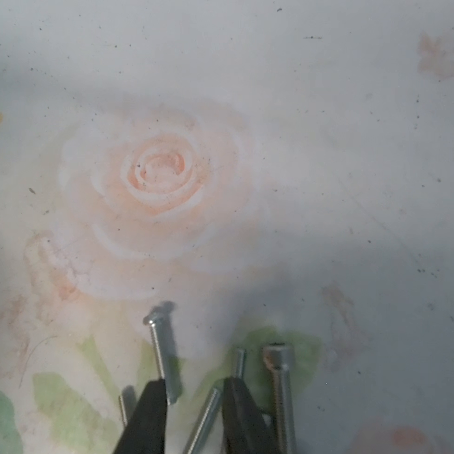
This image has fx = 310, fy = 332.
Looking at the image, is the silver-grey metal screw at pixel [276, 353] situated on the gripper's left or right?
Looks like right.

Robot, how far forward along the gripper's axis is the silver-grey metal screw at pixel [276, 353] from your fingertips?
3 centimetres or so.

